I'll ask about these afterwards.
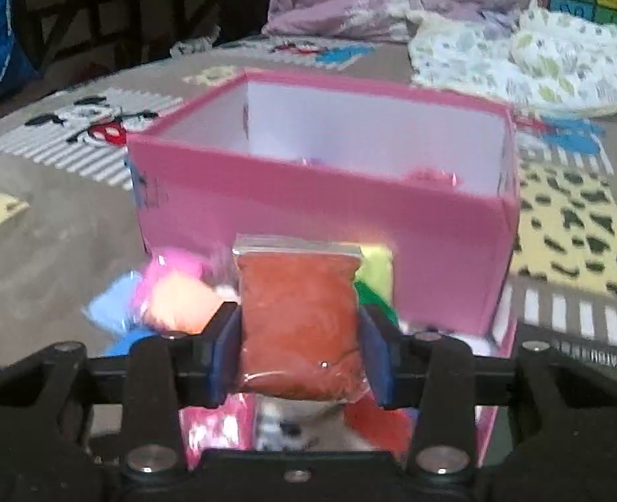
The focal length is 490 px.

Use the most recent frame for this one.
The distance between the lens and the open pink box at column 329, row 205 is 30.6 cm.
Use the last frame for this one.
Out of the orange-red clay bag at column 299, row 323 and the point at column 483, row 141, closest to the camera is the orange-red clay bag at column 299, row 323.
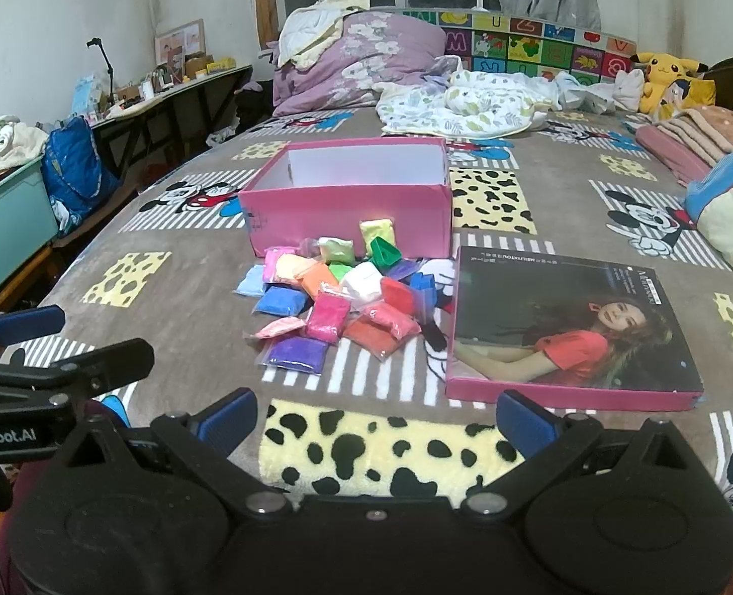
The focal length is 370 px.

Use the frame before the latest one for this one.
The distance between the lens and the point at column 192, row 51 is 178.7 cm.
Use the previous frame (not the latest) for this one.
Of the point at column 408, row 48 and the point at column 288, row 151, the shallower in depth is the point at column 288, row 151.
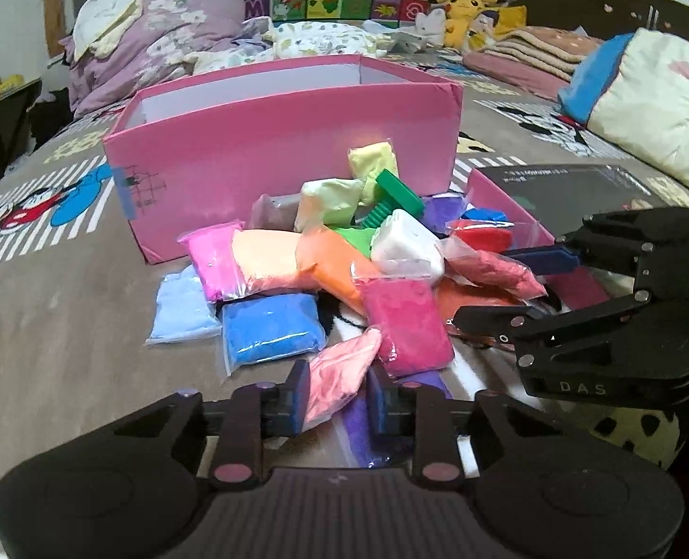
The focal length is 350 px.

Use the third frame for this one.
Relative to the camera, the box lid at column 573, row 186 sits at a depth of 29.5 cm.
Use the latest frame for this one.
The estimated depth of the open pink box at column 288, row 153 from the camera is 23.5 cm.
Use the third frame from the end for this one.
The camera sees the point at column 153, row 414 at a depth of 6.9 cm.
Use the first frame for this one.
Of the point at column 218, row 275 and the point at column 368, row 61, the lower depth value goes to the point at column 218, row 275.
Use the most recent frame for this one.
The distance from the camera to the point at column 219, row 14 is 98.0 cm.
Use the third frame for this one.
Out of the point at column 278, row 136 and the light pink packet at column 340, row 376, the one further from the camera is the point at column 278, row 136.
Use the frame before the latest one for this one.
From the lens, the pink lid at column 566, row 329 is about 34.5 cm away.
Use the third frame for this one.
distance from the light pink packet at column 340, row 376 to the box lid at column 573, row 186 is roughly 30.6 cm
